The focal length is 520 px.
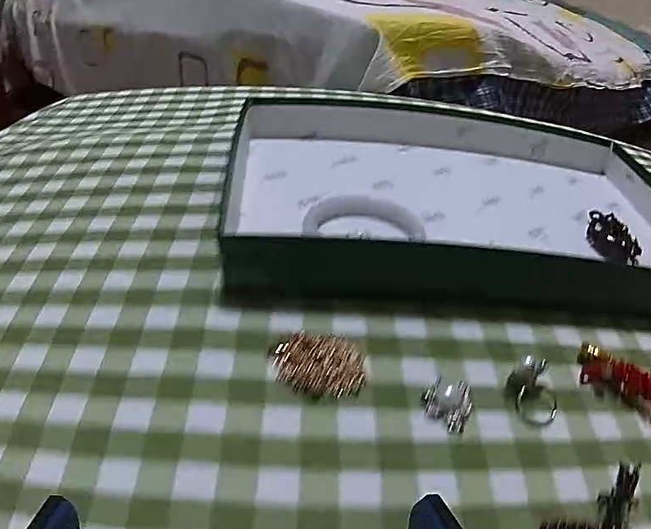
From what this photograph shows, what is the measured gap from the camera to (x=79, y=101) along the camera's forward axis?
56.5 cm

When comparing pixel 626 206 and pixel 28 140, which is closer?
pixel 626 206

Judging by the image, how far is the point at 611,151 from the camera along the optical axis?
16.71 inches

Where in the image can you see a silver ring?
[529,396]

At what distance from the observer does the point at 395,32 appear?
61.4 cm

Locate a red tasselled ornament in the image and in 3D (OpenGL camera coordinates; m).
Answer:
(629,382), at (0.145, -0.046, -0.210)

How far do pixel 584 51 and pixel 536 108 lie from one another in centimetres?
38.7

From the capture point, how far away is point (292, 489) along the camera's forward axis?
6.50 inches

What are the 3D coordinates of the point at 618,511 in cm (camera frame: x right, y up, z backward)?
(12.0, -8.8, -16.3)

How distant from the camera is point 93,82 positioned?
1.283 metres

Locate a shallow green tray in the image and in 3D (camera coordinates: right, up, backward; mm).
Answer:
(481, 272), at (75, -2, -243)

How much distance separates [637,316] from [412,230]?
0.481 feet

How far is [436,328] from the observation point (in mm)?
240

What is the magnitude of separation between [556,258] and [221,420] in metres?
0.174

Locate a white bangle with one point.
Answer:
(369, 208)

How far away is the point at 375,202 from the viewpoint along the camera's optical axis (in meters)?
0.312

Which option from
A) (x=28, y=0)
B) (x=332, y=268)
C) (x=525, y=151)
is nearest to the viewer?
(x=332, y=268)

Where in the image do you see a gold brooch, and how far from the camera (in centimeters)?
(320, 366), 21.1 centimeters

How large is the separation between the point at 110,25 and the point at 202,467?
1.221 metres

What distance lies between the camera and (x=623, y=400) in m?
0.213

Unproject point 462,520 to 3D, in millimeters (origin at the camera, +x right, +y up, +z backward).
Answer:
(51, -85, -160)

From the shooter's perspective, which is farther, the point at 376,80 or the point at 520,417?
the point at 376,80
